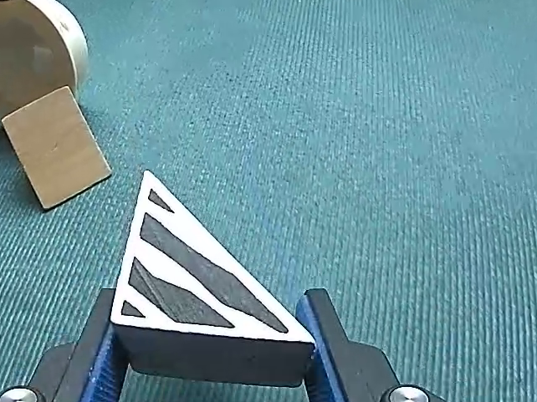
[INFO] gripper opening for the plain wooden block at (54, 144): 29 mm
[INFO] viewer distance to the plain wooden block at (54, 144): 190 mm
